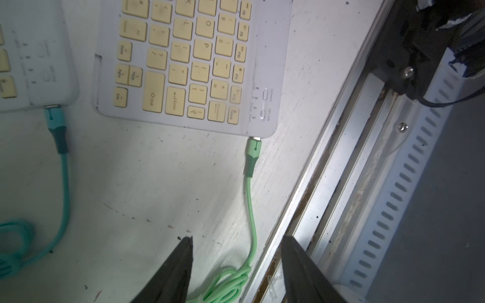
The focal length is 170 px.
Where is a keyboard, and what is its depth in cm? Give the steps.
Pixel: (189, 62)
Edges: (97, 48), (284, 69)
Size in the image = √((284 − 97)² + (69 − 48)²) = 188 px
Actual size ≈ 15.0 cm
Depth = focal length × actual size / size in the image = 170 × 15.0 / 188 = 13.6 cm
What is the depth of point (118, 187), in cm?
13.7
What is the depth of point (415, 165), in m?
0.185
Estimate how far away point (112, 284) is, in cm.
14.1
